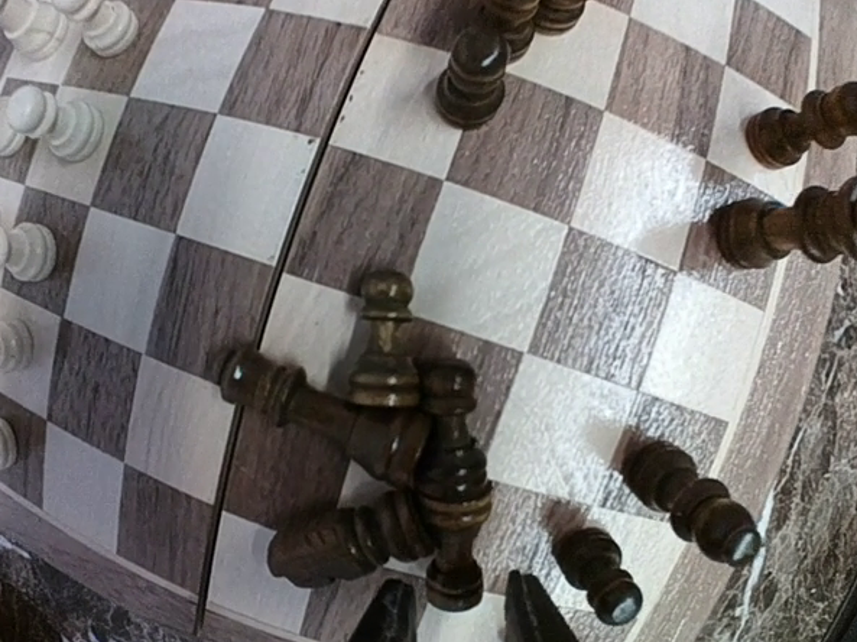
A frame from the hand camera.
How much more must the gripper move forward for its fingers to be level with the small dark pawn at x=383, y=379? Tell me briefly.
About 2.1 cm.
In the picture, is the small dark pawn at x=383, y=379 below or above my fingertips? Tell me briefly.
In the picture, the small dark pawn at x=383, y=379 is above the fingertips.
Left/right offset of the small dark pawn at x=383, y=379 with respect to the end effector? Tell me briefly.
Roughly 1.5 cm left for the small dark pawn at x=383, y=379.
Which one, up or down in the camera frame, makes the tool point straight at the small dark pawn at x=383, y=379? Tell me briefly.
The gripper should go up.
